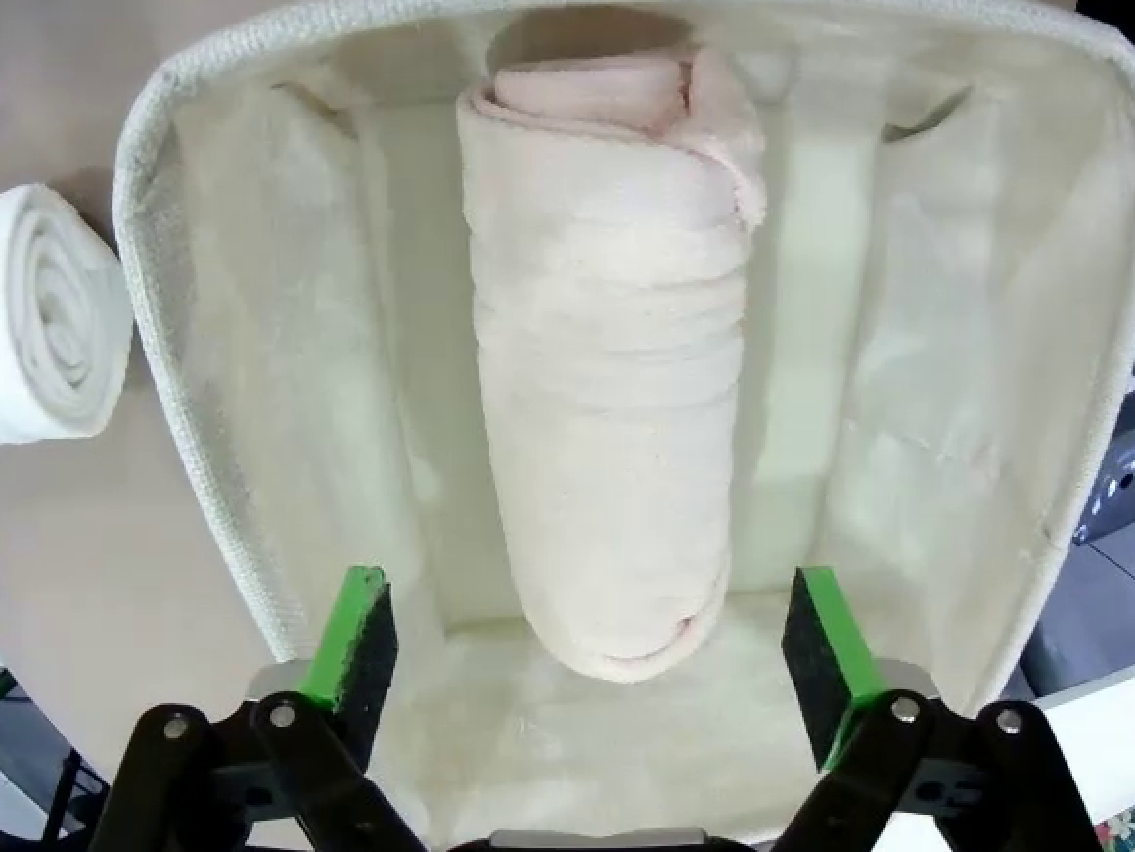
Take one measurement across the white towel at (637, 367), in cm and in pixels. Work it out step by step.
True span ≈ 7.4 cm
Opposite edges: (482, 378), (740, 360)
Span in pixels = √((740 − 482)² + (378 − 360)²) = 259 px
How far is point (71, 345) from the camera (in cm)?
18.5
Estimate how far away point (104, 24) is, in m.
0.17
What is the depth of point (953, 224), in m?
0.21
